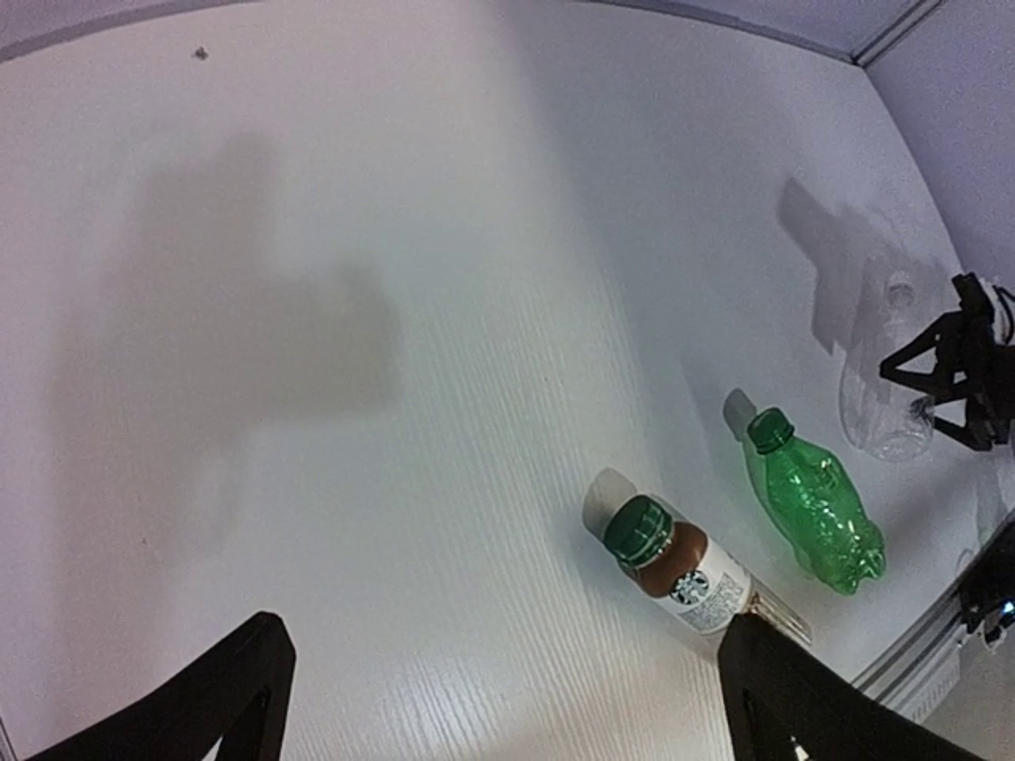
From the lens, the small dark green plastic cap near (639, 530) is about 11.5 in away.
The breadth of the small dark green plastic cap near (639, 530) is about 1.6 in.
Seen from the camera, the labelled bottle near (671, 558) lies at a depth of 11.3 in.
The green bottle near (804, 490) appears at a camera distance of 13.1 in.
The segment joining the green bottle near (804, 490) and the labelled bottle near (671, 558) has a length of 5.0 in.
